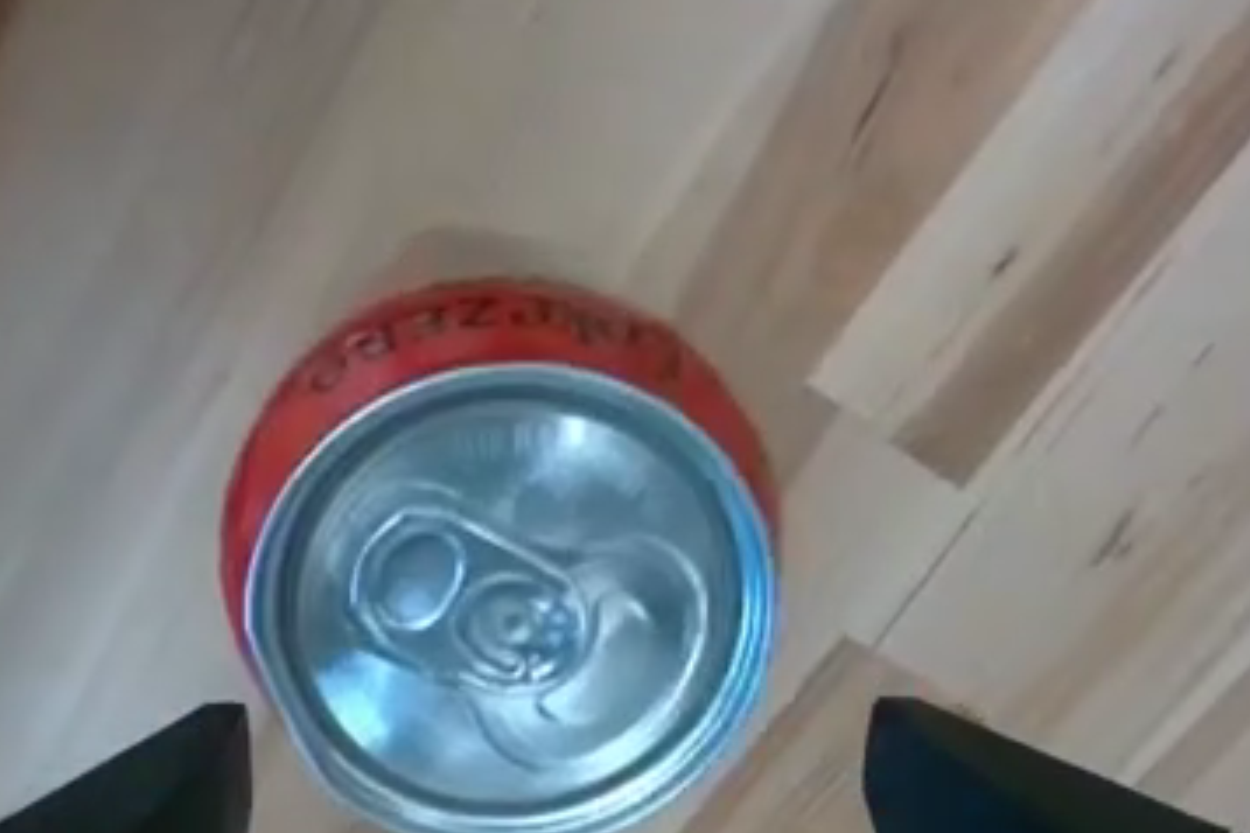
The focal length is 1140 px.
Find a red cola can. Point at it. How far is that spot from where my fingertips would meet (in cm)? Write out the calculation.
Where the fingertips would meet: at (571, 758), depth ~ 11.0 cm
Red cola can: at (502, 547), depth ~ 11.5 cm
Ahead = object depth - fingertip depth = 11.5 - 11.0 = 0.5 cm
Right of the fingertips ~ -0.6 cm
Down from the fingertips ~ -2.0 cm
Total distance = sqrt(ahead**2 + right**2 + down**2) = sqrt(0.5**2 + (-0.6)**2 + (-2.0)**2) = 2.1 cm
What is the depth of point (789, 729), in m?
0.265
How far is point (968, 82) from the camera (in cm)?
21.5
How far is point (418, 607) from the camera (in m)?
0.117
